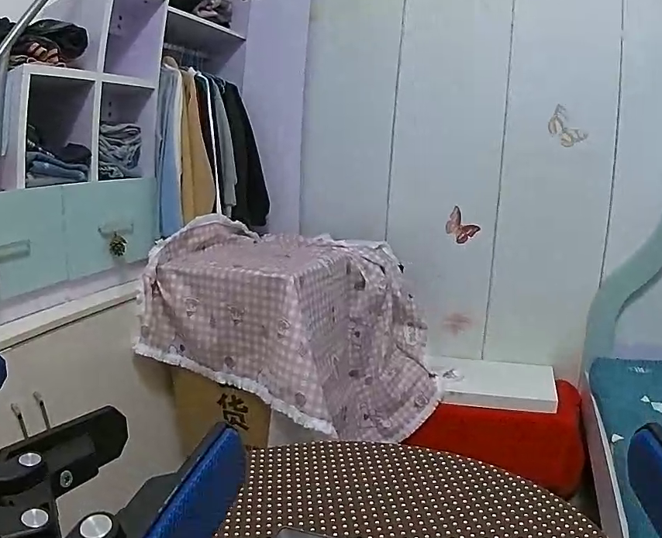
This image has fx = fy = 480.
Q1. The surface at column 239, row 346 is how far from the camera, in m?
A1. 1.203 m, roughly.

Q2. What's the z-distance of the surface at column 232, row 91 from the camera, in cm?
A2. Roughly 161.8 cm.

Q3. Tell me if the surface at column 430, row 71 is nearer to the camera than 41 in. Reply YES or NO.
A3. NO

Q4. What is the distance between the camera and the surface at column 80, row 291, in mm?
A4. Approximately 1155 mm.

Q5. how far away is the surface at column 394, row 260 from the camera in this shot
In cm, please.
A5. Approximately 158.5 cm.

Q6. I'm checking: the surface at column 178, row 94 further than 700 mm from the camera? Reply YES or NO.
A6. YES

